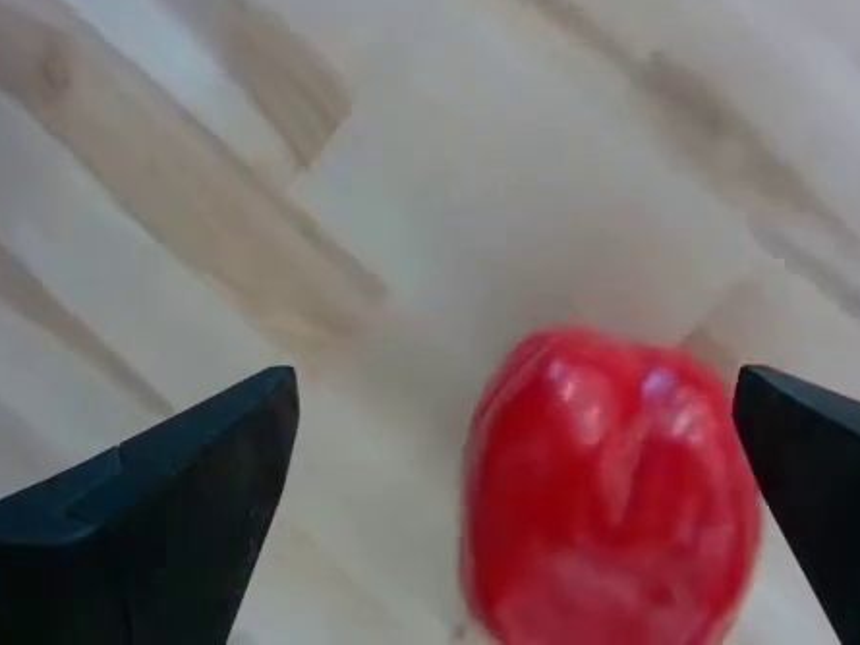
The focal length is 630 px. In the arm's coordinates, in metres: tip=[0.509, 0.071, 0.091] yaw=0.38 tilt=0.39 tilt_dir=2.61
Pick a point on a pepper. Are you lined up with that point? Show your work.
Pepper: at (611, 481)
Where the gripper would land: (554, 371)
Error right in the picture ~ 0.013 m
Error up in the picture ~ -0.022 m
Picture right, in the arm's axes = (cos(yaw), sin(yaw)) = (cos(0.38), sin(0.38)) = (0.929, 0.371)
Picture up, in the arm's axes = (-sin(yaw), cos(yaw)) = (-0.371, 0.929)
Move = error right * picture right + error up * picture up = 0.013 * (0.929, 0.371) + (-0.022) * (-0.371, 0.929) = (0.020, -0.016) m
Goal = tip + move = (0.509, 0.071) + (0.020, -0.016) = (0.529, 0.055) m
Length of the move = sqrt(0.020**2 + (-0.016)**2) = 0.026 m
Lined up (within 0.02 m)? 0.026 >= 0.02, so no
